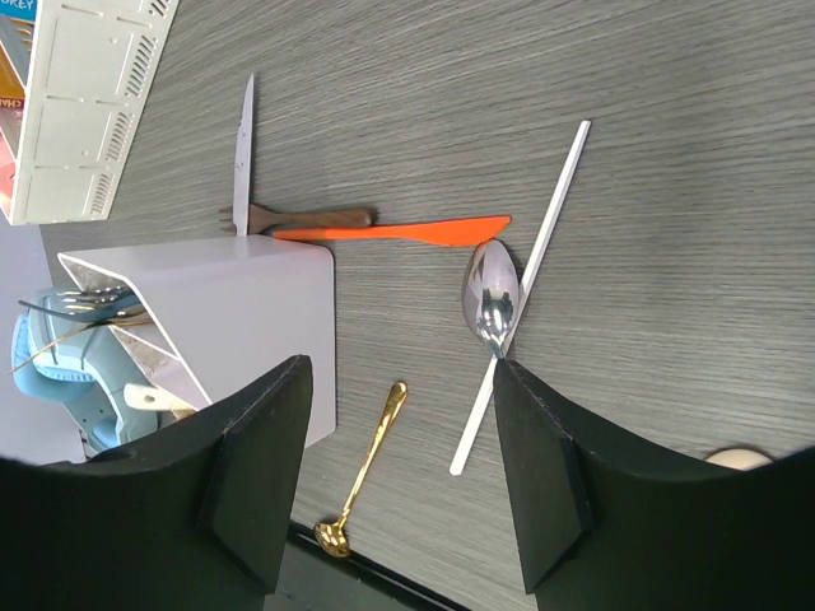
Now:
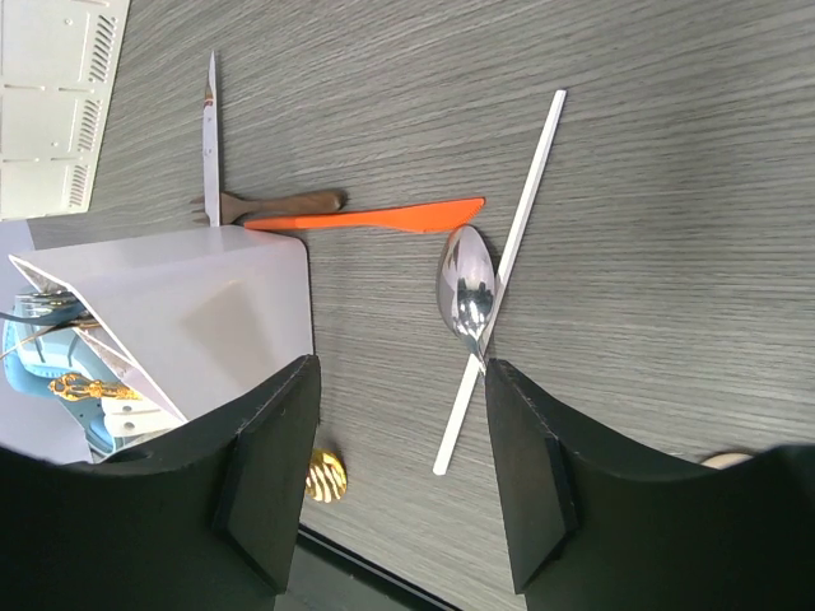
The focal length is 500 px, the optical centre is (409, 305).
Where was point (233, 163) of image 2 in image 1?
[264, 176]
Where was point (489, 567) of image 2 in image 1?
[500, 565]
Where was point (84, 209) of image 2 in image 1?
[104, 216]
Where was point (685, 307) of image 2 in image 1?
[694, 316]
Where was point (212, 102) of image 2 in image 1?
[247, 119]
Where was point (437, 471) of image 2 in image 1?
[453, 472]
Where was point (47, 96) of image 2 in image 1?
[84, 107]
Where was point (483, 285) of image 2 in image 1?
[507, 295]
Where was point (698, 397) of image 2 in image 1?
[704, 398]
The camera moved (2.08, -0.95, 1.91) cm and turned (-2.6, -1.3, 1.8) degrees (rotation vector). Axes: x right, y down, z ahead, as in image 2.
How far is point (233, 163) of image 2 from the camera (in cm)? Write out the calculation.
In image 1: (264, 176)
Lens distortion: small
Without the rotation = (264, 176) rotated by (2.6, 1.3, -1.8) degrees = (270, 157)
Disparity in x = 270 - 233 = 37 px
Pixels from centre = 270 - 409 = -139 px
Depth = (focal length * move right - pixels from centre * move ahead) / disparity = (500 * 2.08 - (-139) * 1.91) / 37 = (1040 - (-265.49)) / 37 = 1305.49 / 37 = 35.3 cm
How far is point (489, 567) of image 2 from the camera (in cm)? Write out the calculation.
In image 1: (500, 565)
Lens distortion: small
Without the rotation = (500, 565) rotated by (2.6, 1.3, -1.8) degrees = (517, 535)
Disparity in y = 535 - 567 = -32 px
Pixels from centre = 535 - 305 = 230 px
Depth = (focal length * move down - pixels from centre * move ahead) / disparity = (500 * (-0.95) - 230 * 1.91) / (-32) = (-475 - 439.3) / (-32) = -914.3 / (-32) = 28.6 cm
